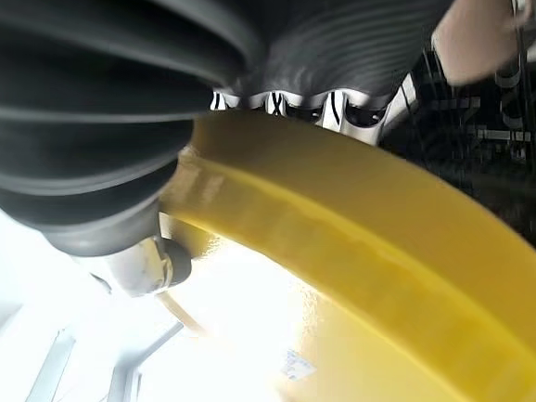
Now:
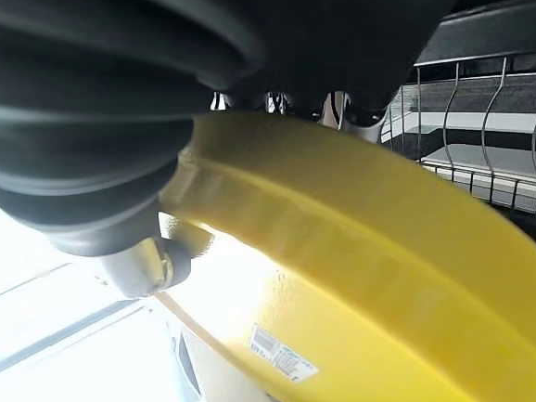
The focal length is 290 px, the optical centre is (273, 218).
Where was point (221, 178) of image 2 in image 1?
moved
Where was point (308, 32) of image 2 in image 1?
on the gripper
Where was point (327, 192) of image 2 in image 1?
moved
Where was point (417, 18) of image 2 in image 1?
on the gripper
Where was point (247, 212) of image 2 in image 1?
moved
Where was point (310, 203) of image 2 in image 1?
moved
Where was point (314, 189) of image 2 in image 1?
moved
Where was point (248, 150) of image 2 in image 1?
moved
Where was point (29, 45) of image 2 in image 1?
on the gripper
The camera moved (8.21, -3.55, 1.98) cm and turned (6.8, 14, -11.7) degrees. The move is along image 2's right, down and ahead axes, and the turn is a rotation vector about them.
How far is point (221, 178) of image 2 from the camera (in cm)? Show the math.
Same point in image 1: it moved, so can't triangulate
Estimated depth ≈ 8.4 cm
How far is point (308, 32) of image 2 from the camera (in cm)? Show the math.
Same point in image 1: it moves with the camera, so can't triangulate
Estimated depth ≈ 6.3 cm
